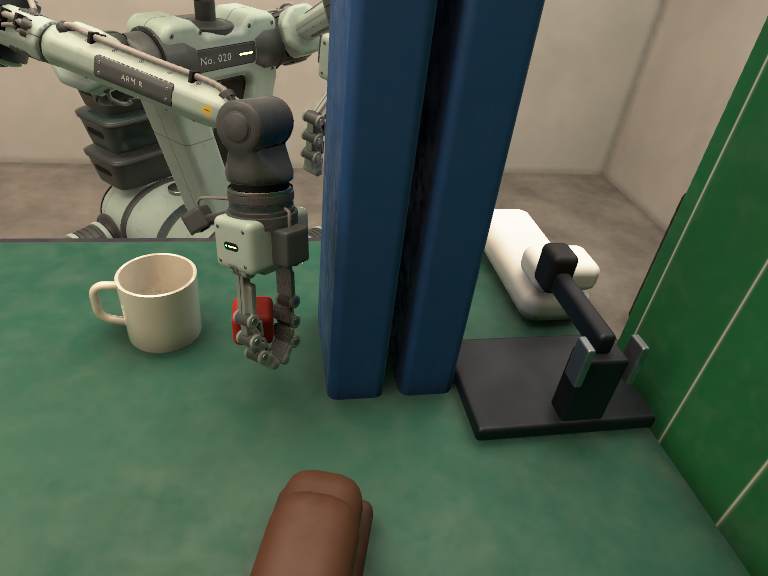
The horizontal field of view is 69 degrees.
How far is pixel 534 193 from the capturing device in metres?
3.008

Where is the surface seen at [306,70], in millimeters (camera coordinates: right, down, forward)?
(-371, -1042, 2676)

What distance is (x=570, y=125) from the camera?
3.089m

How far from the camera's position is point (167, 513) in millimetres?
545

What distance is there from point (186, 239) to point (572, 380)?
65.6cm

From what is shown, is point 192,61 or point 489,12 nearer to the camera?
point 489,12

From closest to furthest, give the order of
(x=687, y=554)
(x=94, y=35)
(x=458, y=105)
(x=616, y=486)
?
(x=458, y=105), (x=94, y=35), (x=687, y=554), (x=616, y=486)

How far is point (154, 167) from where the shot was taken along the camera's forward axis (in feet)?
4.372

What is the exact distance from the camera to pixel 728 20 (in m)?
2.389

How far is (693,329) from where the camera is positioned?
622mm

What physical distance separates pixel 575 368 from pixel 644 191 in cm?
268.2

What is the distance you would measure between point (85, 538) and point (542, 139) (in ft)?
9.947

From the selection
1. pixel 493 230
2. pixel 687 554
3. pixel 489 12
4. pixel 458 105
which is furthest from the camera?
pixel 493 230

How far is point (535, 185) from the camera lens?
10.151ft

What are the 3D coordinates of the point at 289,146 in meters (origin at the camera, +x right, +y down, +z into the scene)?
(-0.488, -0.731, 2.885)

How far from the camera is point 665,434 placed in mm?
670

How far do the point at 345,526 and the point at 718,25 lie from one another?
2.823 m

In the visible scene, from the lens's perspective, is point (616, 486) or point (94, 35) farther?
point (616, 486)

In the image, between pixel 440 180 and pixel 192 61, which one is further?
pixel 192 61

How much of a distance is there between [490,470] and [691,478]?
0.228 metres

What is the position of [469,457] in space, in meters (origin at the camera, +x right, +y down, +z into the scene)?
(0.097, 0.193, 0.635)

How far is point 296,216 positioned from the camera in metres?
0.547

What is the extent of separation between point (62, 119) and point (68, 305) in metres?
2.282
